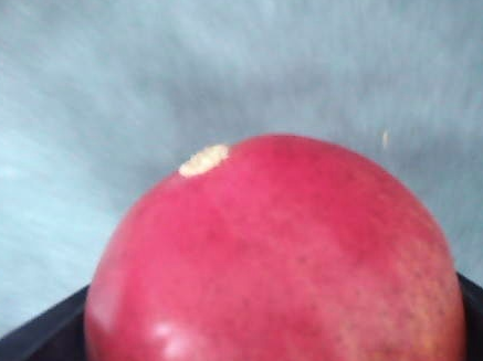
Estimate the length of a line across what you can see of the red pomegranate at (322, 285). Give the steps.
True size ~ 6.7 cm
Opposite edges: (91, 285), (459, 285)
Apparent size = 459 - 91 = 368 px
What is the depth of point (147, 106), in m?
0.151
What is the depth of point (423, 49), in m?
0.141
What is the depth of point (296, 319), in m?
0.073
